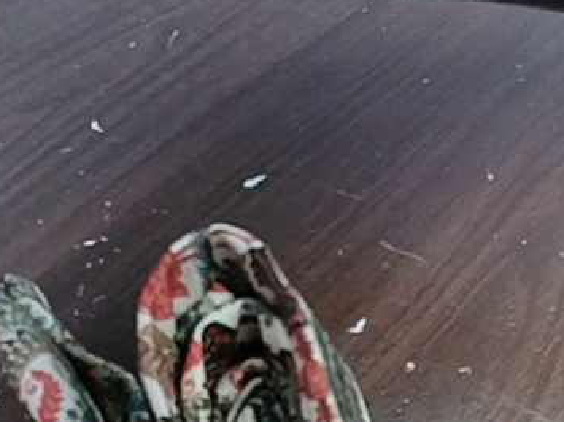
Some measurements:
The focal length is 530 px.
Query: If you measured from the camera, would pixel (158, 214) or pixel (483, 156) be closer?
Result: Pixel (158, 214)
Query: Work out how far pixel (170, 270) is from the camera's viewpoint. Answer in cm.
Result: 9.5 cm
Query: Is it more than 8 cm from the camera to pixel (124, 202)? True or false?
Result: True
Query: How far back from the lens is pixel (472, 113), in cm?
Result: 22.7 cm
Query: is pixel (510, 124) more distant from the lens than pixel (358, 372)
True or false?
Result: True
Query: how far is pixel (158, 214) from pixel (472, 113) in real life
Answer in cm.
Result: 14.3 cm
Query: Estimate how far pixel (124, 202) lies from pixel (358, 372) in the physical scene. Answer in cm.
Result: 9.8 cm
